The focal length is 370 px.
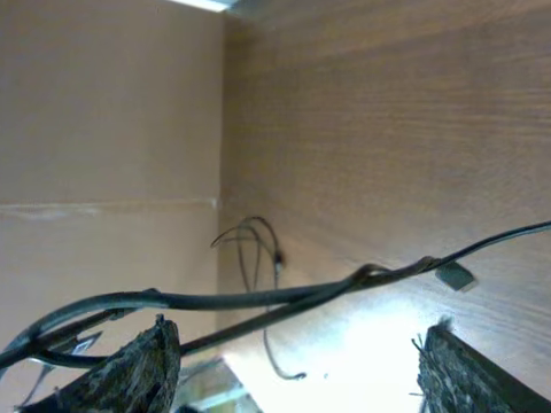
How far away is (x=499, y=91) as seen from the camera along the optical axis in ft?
0.998

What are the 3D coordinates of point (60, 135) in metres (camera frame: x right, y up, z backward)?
(-0.402, 0.133, -0.727)

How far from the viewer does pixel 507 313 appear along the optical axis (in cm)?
30.6

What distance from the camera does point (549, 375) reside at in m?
0.279

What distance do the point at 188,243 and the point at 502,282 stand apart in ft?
2.286

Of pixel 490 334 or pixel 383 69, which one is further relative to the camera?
pixel 383 69

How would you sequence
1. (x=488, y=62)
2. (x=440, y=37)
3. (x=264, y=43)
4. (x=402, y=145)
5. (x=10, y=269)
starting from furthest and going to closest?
(x=10, y=269) > (x=264, y=43) > (x=402, y=145) > (x=440, y=37) > (x=488, y=62)

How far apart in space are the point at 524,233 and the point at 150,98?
2.361 ft

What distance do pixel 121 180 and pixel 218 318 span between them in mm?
402

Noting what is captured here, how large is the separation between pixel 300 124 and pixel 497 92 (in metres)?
0.315

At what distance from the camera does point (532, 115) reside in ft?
0.925

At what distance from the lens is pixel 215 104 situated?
848 mm

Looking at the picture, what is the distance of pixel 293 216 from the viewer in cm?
60.9

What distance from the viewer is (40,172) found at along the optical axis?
2.372ft

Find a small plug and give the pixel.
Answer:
[454, 275]

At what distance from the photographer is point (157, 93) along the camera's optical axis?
0.791m

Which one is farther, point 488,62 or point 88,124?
point 88,124

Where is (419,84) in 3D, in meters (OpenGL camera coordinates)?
(0.151, 0.128, -0.378)
